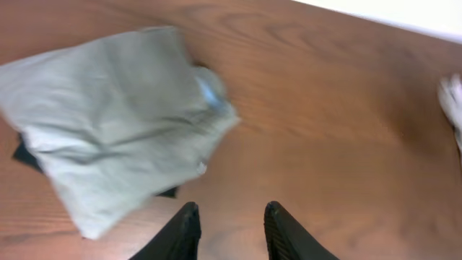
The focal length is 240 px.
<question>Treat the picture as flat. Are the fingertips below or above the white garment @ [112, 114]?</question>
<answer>below</answer>
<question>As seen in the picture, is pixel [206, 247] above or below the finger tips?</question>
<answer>below</answer>
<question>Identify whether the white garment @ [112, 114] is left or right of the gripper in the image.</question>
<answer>left</answer>
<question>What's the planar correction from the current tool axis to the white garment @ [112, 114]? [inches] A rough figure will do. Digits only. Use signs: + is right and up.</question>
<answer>(-6, -2)</answer>
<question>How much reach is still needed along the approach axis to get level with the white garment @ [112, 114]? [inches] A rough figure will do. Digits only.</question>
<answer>9</answer>
